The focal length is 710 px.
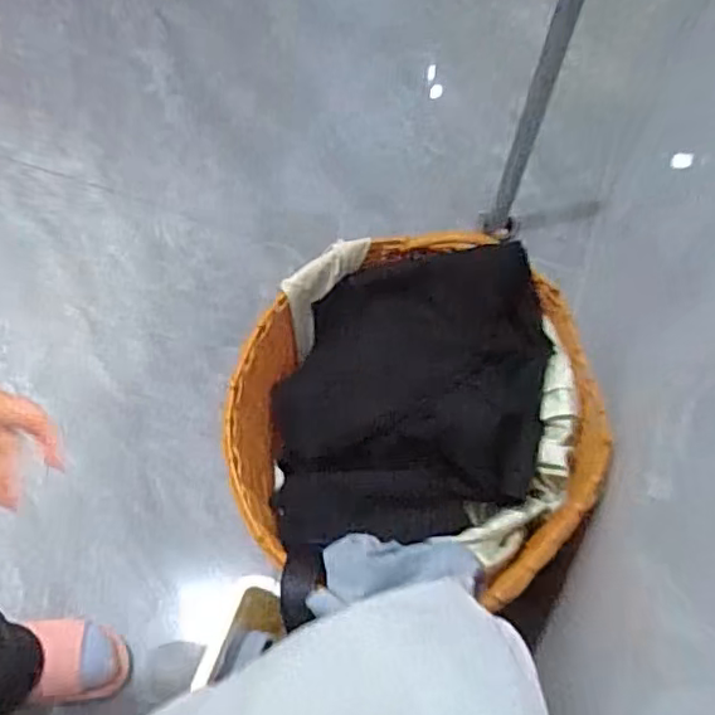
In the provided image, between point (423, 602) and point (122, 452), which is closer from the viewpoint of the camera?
point (423, 602)

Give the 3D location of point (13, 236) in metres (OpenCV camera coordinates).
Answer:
(-0.667, -0.235, 1.370)

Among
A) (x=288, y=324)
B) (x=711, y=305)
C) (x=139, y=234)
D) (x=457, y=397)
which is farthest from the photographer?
(x=139, y=234)

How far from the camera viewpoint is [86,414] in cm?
116.8

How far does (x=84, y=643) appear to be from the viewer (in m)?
0.95

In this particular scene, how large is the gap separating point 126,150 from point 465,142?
0.70 metres

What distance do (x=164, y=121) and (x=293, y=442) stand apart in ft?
3.23

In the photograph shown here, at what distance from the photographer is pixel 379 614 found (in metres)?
0.54

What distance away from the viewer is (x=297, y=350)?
0.83m

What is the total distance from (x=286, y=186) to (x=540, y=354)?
2.601ft

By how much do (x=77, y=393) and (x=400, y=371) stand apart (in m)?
0.65

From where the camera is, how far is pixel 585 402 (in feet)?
2.46

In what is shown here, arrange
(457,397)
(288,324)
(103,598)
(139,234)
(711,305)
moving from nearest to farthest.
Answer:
(457,397) → (288,324) → (103,598) → (711,305) → (139,234)

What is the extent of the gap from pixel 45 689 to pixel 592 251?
43.90 inches

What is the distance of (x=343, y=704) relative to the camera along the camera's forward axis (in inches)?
20.44

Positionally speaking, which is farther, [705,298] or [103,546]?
[705,298]

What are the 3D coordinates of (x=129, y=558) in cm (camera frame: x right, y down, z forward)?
(-34.8, 30.6, 107.7)

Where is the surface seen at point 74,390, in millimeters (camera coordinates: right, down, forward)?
(-475, 56, 1189)

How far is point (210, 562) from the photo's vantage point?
107.2 centimetres

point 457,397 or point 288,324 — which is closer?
point 457,397

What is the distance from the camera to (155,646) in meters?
1.02

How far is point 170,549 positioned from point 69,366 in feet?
1.22

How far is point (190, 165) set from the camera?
57.51 inches
